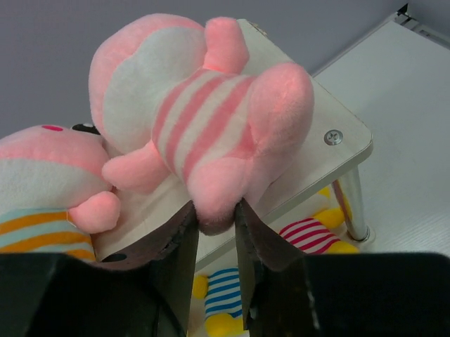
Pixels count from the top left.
**Question:** Estimate how much forward motion is left before the fingertips draw level with the shelf leg.
A. 3 centimeters B. 6 centimeters
**Answer:** B

**Question:** Would lining up on the pink-striped pink plush doll at <174, 104> mean heading right?
A. No B. Yes
**Answer:** A

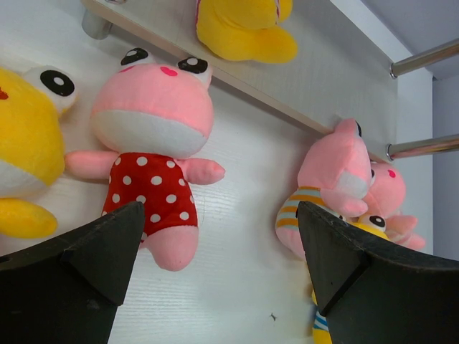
**Question:** Estimate how much forward motion is left before the fingertips draw level with the red polka-dot outfit.
A. 10 centimeters B. 6 centimeters
**Answer:** B

**Question:** Would lining up on the yellow toy at <36, 98> mean heading right?
A. Yes B. No
**Answer:** B

